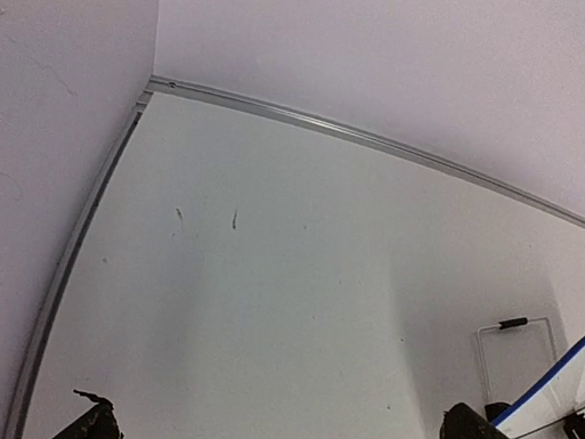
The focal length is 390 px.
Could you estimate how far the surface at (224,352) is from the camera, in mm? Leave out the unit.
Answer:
349
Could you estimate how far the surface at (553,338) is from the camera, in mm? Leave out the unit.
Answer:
478
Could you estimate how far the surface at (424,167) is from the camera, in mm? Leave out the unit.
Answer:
597
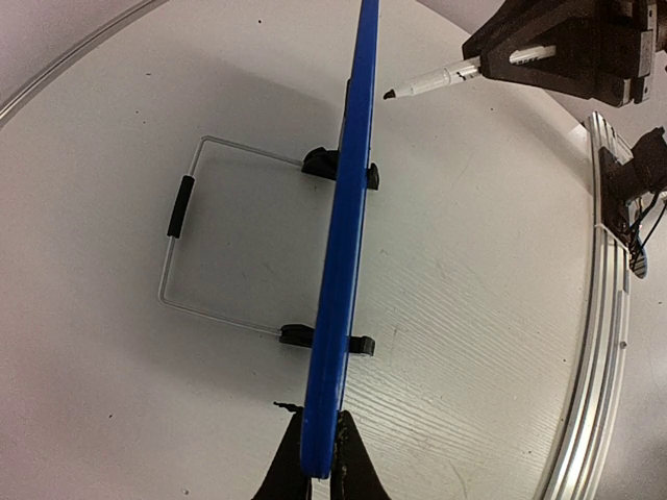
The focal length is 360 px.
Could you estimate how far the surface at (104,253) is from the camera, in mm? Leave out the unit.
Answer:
253
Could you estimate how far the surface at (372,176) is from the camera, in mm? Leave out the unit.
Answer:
332
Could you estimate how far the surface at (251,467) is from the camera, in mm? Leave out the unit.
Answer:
224
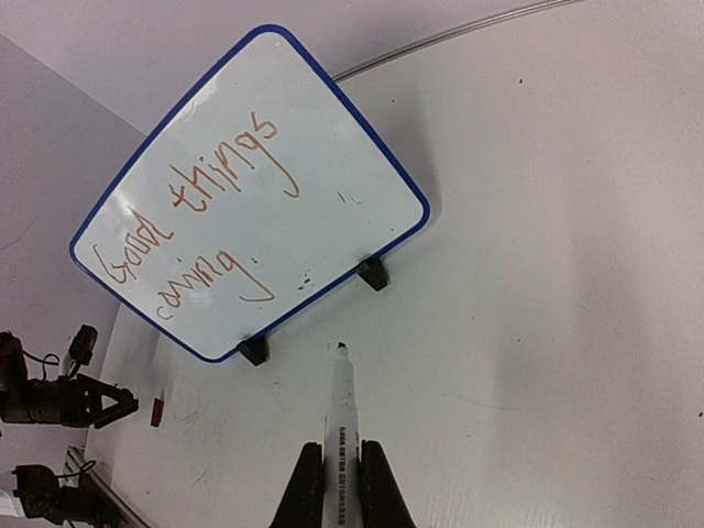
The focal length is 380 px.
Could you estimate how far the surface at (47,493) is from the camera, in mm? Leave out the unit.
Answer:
390
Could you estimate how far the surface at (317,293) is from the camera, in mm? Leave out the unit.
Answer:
359
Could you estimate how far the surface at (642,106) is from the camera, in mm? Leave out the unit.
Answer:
249
